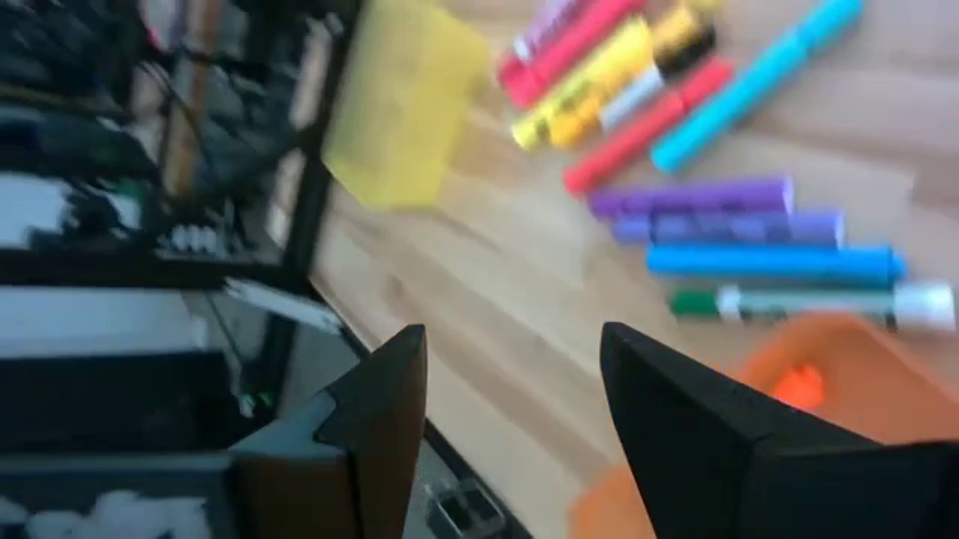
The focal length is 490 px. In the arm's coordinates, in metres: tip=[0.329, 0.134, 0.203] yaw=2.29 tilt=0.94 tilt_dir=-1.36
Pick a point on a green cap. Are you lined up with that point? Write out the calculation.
Green cap: pixel (691, 301)
Going straight down, the gripper lands at: (809, 318)
Gap right in the picture ≈ -0.058 m
Gap up in the picture ≈ 0.007 m
Picture right, in the arm's axes = (cos(yaw), sin(yaw)) = (cos(2.29), sin(2.29)) = (-0.659, 0.752)
Picture up, in the arm's axes = (-sin(yaw), cos(yaw)) = (-0.752, -0.659)
Move = gap right × picture right + gap up × picture up = -0.058 × (-0.659, 0.752) + 0.007 × (-0.752, -0.659) = (0.033, -0.048) m
Goal = tip + move = (0.329, 0.134) + (0.033, -0.048) = (0.362, 0.086) m
Length of the move = √(0.033² + (-0.048)²) = 0.058 m
Lined up (within 0.02 m)? 0.058 ≥ 0.02, so no
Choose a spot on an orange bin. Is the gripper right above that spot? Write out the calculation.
Orange bin: pixel (830, 366)
Going straight down, the gripper lands at: (809, 318)
Gap right in the picture ≈ 0.005 m
Gap up in the picture ≈ -0.023 m
Picture right, in the arm's axes = (cos(yaw), sin(yaw)) = (cos(2.29), sin(2.29)) = (-0.659, 0.752)
Picture up, in the arm's axes = (-sin(yaw), cos(yaw)) = (-0.752, -0.659)
Move = gap right × picture right + gap up × picture up = 0.005 × (-0.659, 0.752) + (-0.023) × (-0.752, -0.659) = (0.014, 0.019) m
Goal = tip + move = (0.329, 0.134) + (0.014, 0.019) = (0.343, 0.153) m
Length of the move = √(0.014² + 0.019²) = 0.024 m
Lined up (within 0.02 m)? 0.024 ≥ 0.02, so no
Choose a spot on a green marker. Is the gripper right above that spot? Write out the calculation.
Green marker: pixel (914, 306)
Going straight down, the gripper lands at: (809, 318)
Gap right in the picture ≈ 0.038 m
Gap up in the picture ≈ 0.007 m
Picture right, in the arm's axes = (cos(yaw), sin(yaw)) = (cos(2.29), sin(2.29)) = (-0.659, 0.752)
Picture up, in the arm's axes = (-sin(yaw), cos(yaw)) = (-0.752, -0.659)
Move = gap right × picture right + gap up × picture up = 0.038 × (-0.659, 0.752) + 0.007 × (-0.752, -0.659) = (-0.030, 0.024) m
Goal = tip + move = (0.329, 0.134) + (-0.030, 0.024) = (0.299, 0.158) m
Length of the move = √((-0.030)² + 0.024²) = 0.038 m
Lined up (within 0.02 m)? 0.038 ≥ 0.02, so no
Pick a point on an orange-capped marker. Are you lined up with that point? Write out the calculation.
Orange-capped marker: pixel (678, 102)
Going straight down, the gripper lands at: (809, 318)
Gap right in the picture ≈ -0.065 m
Gap up in the picture ≈ 0.126 m
Picture right, in the arm's axes = (cos(yaw), sin(yaw)) = (cos(2.29), sin(2.29)) = (-0.659, 0.752)
Picture up, in the arm's axes = (-sin(yaw), cos(yaw)) = (-0.752, -0.659)
Move = gap right × picture right + gap up × picture up = -0.065 × (-0.659, 0.752) + 0.126 × (-0.752, -0.659) = (-0.052, -0.132) m
Goal = tip + move = (0.329, 0.134) + (-0.052, -0.132) = (0.277, 0.002) m
Length of the move = √((-0.052)² + (-0.132)²) = 0.142 m
Lined up (within 0.02 m)? 0.142 ≥ 0.02, so no
